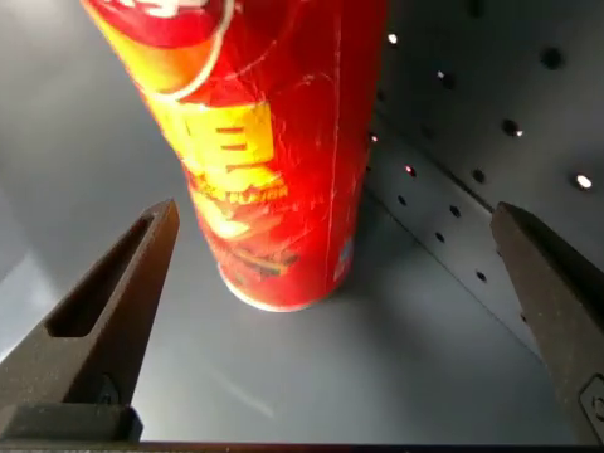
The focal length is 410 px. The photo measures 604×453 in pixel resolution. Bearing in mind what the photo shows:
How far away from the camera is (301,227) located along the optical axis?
0.119 m

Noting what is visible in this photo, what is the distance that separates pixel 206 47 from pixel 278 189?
41mm

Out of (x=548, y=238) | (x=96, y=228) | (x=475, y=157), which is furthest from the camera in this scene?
(x=96, y=228)

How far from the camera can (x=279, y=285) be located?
0.520 feet

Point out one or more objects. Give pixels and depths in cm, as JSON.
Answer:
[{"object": "can", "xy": [272, 150], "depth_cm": 9.0}]

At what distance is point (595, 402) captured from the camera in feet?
0.252

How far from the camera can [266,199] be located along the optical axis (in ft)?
0.342

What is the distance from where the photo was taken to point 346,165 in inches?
4.19

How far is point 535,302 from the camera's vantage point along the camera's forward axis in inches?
3.82

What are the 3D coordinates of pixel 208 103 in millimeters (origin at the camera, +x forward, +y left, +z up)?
(79, 18, 24)

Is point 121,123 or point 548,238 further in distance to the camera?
point 121,123

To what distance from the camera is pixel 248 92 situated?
0.076m

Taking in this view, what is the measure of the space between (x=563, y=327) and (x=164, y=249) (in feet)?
0.320

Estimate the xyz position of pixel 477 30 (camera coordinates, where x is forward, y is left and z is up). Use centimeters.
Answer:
(11.1, -4.8, 5.4)

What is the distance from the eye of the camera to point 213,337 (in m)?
0.195

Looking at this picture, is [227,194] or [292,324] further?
[292,324]

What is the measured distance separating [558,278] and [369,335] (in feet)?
0.373

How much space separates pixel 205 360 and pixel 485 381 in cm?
12.6
